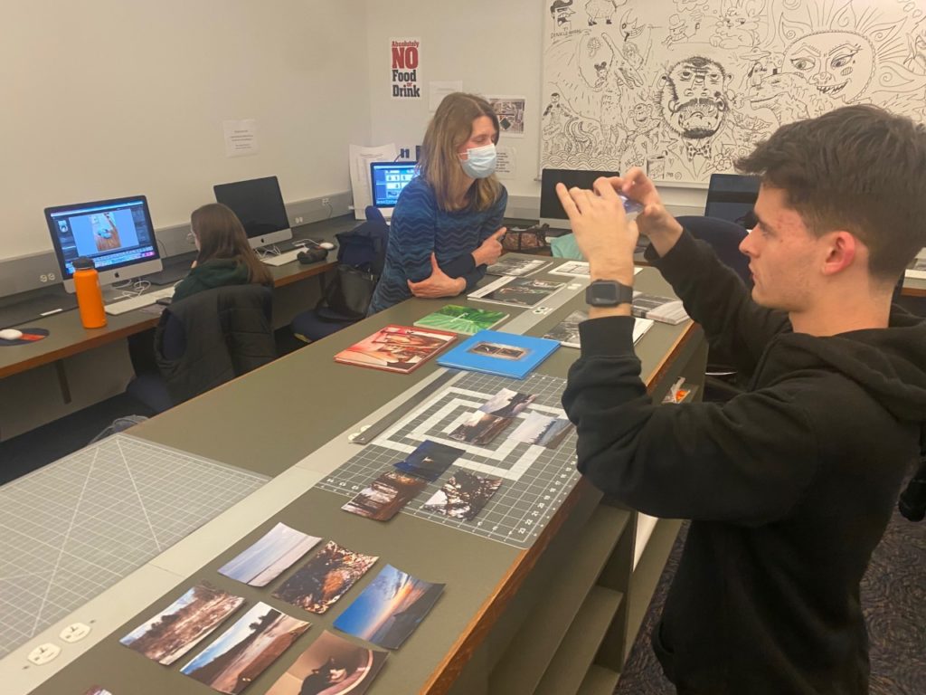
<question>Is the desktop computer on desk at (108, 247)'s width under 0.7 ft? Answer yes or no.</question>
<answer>No</answer>
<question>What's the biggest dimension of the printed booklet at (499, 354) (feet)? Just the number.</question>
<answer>0.8</answer>
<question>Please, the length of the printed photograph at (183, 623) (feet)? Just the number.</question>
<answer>0.5</answer>
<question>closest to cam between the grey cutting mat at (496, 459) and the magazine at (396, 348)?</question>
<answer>grey cutting mat</answer>
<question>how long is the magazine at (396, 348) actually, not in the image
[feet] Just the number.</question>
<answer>0.9</answer>
